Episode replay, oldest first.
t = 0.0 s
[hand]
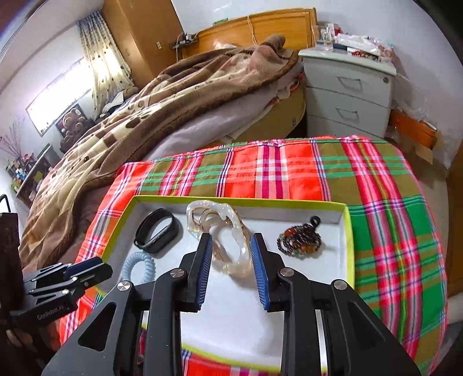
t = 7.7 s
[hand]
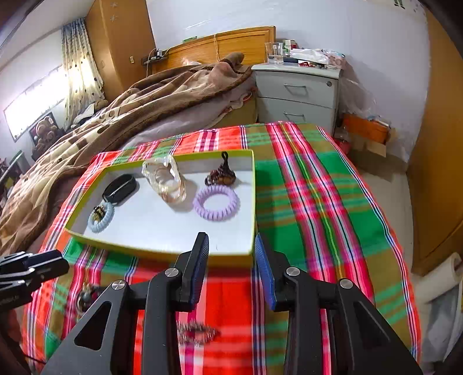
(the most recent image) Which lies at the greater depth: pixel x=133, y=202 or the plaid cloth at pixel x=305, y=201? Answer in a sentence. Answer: That would be pixel x=133, y=202.
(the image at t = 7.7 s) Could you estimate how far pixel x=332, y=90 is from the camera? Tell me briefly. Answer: Roughly 58.7 cm.
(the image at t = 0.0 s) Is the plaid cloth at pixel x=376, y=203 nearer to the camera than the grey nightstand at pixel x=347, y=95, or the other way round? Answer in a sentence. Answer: That would be the plaid cloth.
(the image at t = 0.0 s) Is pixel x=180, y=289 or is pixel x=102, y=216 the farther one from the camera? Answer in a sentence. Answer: Pixel x=102, y=216, it's more distant.
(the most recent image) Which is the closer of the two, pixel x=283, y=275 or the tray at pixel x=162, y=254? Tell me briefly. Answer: Pixel x=283, y=275, it seems.
